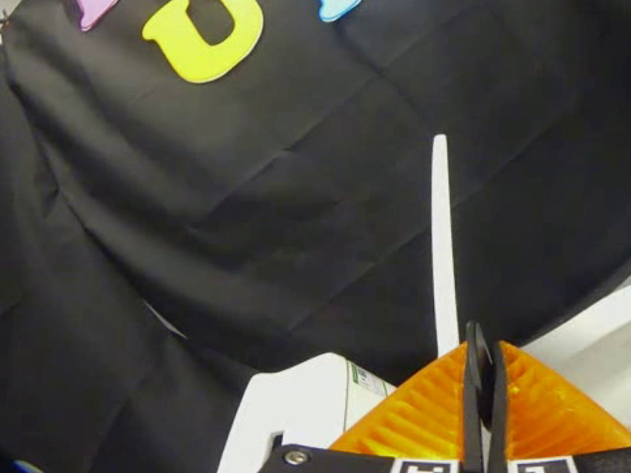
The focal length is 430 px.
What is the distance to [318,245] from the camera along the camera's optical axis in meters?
1.037

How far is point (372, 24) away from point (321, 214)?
0.515 m

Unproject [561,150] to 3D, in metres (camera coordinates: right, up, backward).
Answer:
(0.578, 0.230, -0.873)

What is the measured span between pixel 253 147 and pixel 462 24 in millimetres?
588

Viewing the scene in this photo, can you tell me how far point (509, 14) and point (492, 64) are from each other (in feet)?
0.498

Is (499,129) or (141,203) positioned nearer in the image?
(499,129)

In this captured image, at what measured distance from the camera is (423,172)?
0.941m

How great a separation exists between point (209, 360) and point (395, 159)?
798 millimetres

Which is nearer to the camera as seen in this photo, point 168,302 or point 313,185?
point 313,185

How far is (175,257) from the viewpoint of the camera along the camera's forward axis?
1106 millimetres

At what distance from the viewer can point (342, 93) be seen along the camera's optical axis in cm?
91.6

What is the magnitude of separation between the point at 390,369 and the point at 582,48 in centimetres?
109.4

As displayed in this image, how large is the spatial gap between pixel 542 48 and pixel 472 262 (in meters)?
0.628

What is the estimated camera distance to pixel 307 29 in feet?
2.905

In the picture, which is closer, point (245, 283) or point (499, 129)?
point (499, 129)

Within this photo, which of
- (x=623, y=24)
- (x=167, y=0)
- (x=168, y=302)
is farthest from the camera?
(x=168, y=302)

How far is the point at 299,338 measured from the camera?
1.128 meters

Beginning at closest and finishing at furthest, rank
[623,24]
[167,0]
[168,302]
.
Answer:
[623,24] → [167,0] → [168,302]

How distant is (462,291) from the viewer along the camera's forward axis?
3.337 feet

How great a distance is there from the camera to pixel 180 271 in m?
1.114

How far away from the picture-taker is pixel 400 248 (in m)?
1.006

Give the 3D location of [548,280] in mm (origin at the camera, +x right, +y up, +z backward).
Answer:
(585, -150, -985)

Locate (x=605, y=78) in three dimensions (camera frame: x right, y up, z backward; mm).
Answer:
(690, 443, -797)
